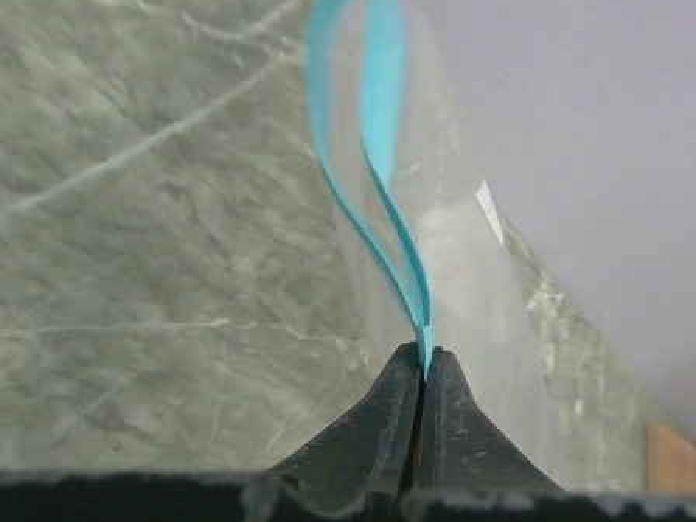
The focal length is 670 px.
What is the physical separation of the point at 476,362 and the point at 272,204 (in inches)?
7.67

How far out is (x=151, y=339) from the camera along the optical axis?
0.292 metres

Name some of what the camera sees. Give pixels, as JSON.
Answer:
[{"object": "zipper", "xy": [382, 78]}]

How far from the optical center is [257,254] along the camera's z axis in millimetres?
342

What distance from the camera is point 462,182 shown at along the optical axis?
0.498 meters

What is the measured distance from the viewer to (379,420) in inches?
3.88

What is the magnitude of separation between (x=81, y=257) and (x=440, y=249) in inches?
9.64

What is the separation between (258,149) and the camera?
1.172 ft

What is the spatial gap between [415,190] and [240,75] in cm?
14.5

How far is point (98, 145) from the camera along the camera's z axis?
0.295m

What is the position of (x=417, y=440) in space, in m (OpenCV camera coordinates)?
(0.010, 0.026, 0.094)

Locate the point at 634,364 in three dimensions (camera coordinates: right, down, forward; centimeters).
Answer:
(29.6, 10.6, 65.2)

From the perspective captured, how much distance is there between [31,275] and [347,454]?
21.1 centimetres

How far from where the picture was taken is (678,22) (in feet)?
1.179

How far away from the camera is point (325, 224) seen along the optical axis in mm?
381

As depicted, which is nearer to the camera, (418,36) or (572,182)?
(418,36)

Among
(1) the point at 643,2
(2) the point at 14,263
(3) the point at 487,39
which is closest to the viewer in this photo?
(2) the point at 14,263

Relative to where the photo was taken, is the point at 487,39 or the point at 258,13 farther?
the point at 487,39
